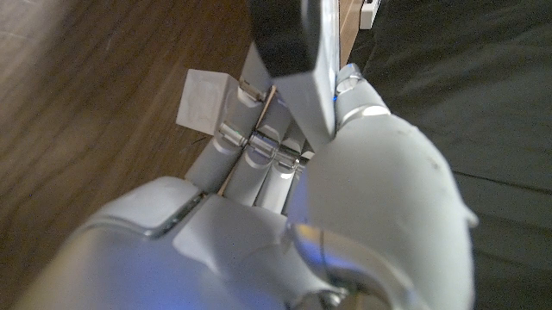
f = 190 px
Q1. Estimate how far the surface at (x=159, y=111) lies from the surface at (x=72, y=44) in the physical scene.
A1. 67 millimeters

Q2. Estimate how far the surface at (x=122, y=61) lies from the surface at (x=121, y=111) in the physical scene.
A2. 36 millimeters

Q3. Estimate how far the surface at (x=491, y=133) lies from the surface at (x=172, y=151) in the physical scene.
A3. 751 millimeters

